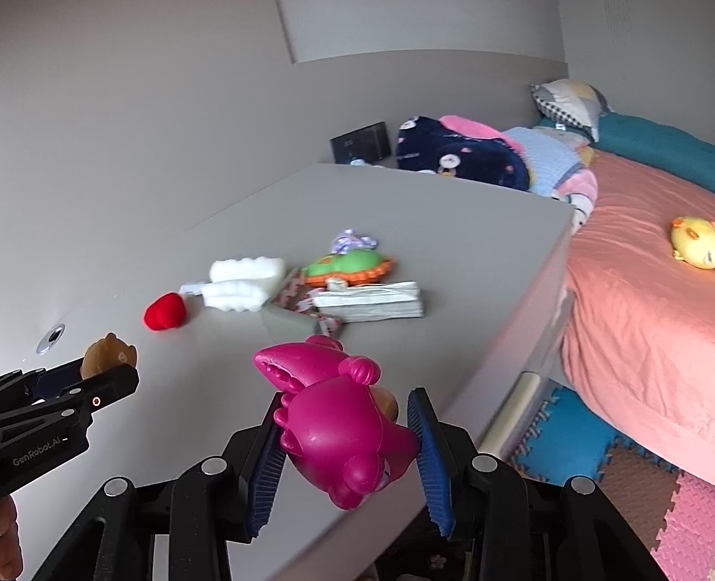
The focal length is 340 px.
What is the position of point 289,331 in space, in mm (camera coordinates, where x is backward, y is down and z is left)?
(-234, 29, 48)

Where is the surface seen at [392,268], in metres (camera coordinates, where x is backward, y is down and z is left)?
(-0.308, -0.020, -0.032)

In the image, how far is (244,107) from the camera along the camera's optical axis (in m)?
0.507

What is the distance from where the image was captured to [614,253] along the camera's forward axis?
680 mm

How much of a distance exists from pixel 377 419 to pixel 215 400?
0.565ft

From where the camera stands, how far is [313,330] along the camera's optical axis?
220 mm

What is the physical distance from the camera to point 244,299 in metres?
0.283

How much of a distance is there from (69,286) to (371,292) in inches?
18.67

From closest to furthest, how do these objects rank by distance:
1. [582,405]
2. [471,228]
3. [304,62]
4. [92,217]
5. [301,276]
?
1. [301,276]
2. [471,228]
3. [92,217]
4. [304,62]
5. [582,405]

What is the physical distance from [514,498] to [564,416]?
1.043 m

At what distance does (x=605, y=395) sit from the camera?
2.266 ft

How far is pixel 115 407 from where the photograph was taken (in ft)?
0.741

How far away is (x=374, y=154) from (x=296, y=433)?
0.751 meters

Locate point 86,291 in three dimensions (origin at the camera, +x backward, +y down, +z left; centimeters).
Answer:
(-40.7, -0.8, 42.1)

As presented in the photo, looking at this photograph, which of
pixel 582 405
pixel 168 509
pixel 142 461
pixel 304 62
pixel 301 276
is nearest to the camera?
pixel 168 509

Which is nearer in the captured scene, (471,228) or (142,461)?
(142,461)

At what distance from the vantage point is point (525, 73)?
4.150 feet

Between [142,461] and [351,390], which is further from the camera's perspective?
[142,461]

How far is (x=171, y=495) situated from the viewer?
6.3 cm

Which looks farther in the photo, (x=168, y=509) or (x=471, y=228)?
(x=471, y=228)

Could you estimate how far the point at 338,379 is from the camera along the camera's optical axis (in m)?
0.101

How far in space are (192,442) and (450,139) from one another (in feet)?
2.280

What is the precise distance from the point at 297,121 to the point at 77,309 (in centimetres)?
50.8
